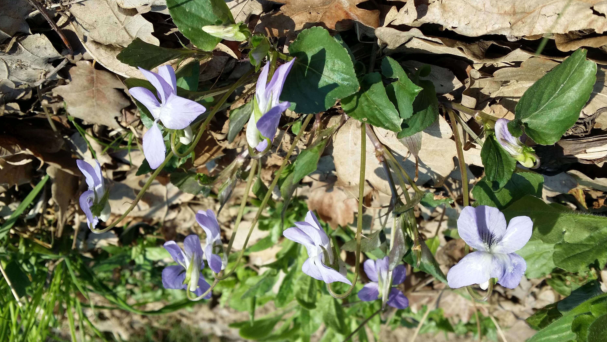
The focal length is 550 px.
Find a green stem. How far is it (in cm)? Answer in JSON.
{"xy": [260, 207], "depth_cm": 16.2}
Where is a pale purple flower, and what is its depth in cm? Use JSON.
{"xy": [163, 111], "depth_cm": 13.7}
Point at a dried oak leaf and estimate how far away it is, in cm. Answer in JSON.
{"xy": [319, 2], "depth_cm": 15.6}
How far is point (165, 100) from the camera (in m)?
0.138
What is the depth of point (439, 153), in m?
0.185
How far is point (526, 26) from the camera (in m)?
0.147
